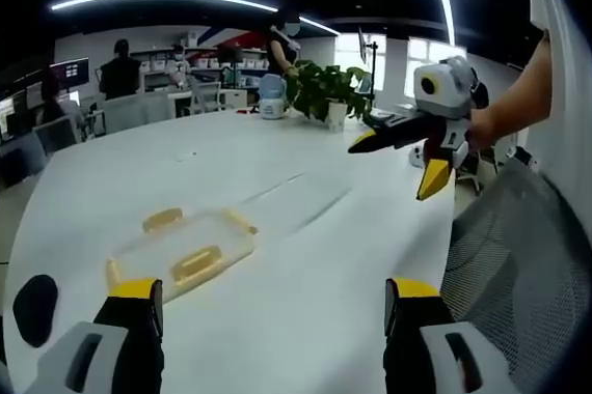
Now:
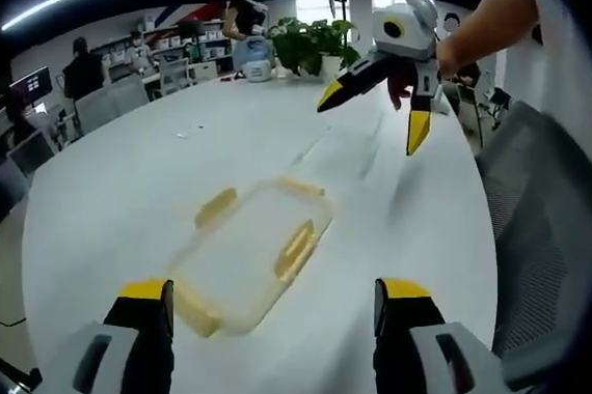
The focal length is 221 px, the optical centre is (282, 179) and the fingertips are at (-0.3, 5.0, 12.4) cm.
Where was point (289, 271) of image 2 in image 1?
[185, 279]
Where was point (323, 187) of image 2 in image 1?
[255, 225]
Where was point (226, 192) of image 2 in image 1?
[173, 210]
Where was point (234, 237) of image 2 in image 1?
[167, 247]
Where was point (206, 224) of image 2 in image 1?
[152, 232]
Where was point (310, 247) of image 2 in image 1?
[214, 268]
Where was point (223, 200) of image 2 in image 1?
[168, 216]
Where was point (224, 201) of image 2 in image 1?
[169, 217]
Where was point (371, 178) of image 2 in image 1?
[313, 226]
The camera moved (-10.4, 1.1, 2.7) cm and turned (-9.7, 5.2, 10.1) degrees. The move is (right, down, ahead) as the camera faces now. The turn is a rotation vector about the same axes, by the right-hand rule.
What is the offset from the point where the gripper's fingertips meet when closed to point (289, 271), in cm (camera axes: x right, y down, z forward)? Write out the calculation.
Match in image 1: (185, 279)
Lens distortion: too large to triangulate
Depth by eye: about 17.0 cm
Right of the camera: about 0.5 cm
Down from the camera: about 7.5 cm
From the fingertips = (right, down, depth) - fingertips = (0.5, 7.5, 17.0) - (-0.3, 5.0, 12.4) = (0.8, 2.5, 4.6) cm
Between the fingers? no
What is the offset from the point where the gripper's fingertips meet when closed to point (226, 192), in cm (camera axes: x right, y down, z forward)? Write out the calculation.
Match in image 1: (173, 210)
Lens distortion: too large to triangulate
Depth by eye: about 22.7 cm
Right of the camera: about -5.9 cm
Down from the camera: about 1.3 cm
From the fingertips = (right, down, depth) - fingertips = (-5.9, 1.3, 22.7) - (-0.3, 5.0, 12.4) = (-5.6, -3.7, 10.3) cm
Between the fingers? no
